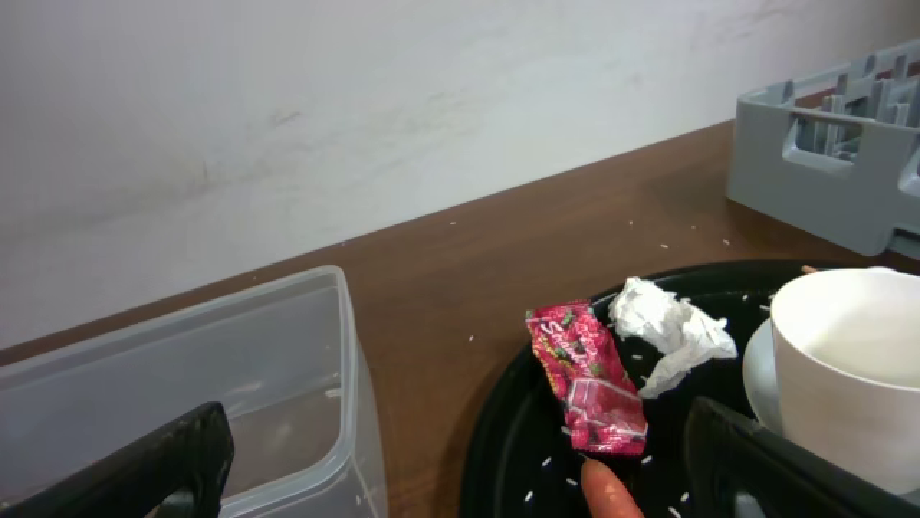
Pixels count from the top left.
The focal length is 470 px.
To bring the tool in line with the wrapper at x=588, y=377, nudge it right.
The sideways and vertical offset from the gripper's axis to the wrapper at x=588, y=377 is 8 cm to the right and 13 cm down.
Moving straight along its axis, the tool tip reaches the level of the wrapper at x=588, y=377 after 17 cm.
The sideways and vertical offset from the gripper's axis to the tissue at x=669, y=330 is 14 cm to the right and 11 cm down.
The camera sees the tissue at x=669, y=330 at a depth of 32 cm.
